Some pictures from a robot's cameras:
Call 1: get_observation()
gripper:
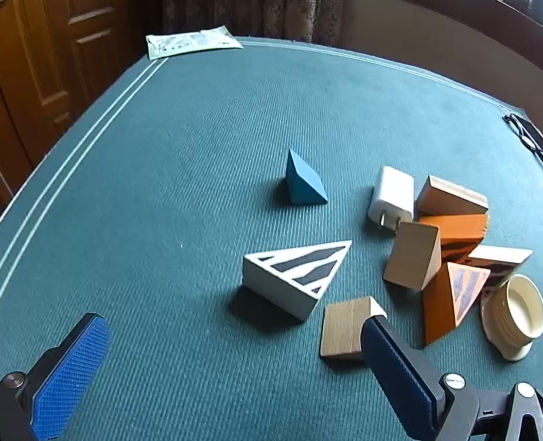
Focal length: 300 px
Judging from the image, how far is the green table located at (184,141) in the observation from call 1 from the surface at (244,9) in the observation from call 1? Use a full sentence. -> The green table located at (184,141) in the observation from call 1 and the surface at (244,9) in the observation from call 1 sit about 78.8 centimetres from each other.
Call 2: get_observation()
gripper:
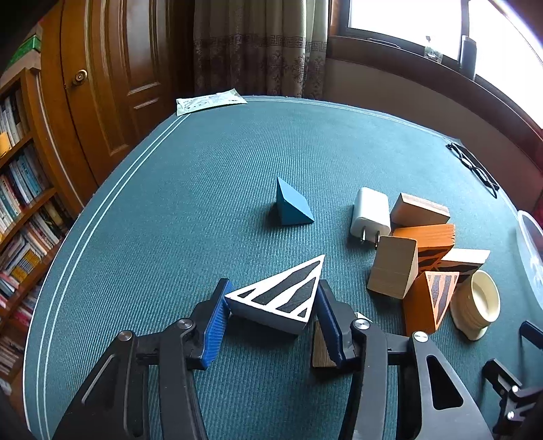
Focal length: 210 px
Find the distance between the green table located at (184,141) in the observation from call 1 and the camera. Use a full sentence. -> The depth of the green table located at (184,141) in the observation from call 1 is 24.4 centimetres.
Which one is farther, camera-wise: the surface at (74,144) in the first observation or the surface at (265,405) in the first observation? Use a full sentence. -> Out of the surface at (74,144) in the first observation and the surface at (265,405) in the first observation, the one further from the camera is the surface at (74,144) in the first observation.
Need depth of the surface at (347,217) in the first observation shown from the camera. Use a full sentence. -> The camera sees the surface at (347,217) in the first observation shown at a depth of 20.7 centimetres.
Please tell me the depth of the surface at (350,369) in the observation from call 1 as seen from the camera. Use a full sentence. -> The surface at (350,369) in the observation from call 1 appears at a camera distance of 13.9 centimetres.
